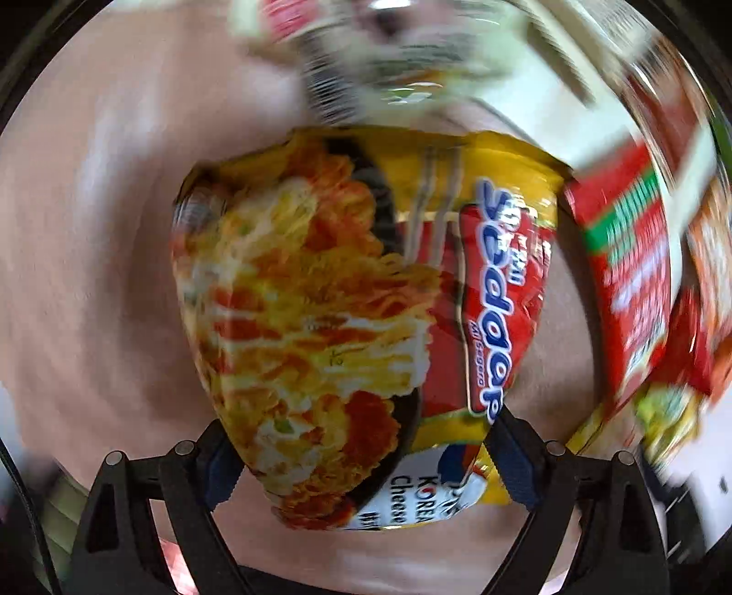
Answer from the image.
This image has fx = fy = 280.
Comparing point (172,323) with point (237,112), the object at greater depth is point (172,323).
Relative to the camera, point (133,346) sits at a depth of 23.8 centimetres.
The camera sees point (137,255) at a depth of 20.7 centimetres.
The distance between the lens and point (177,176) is 18.3 centimetres.
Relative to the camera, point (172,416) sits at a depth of 27.6 centimetres.
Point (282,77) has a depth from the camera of 16.6 centimetres.
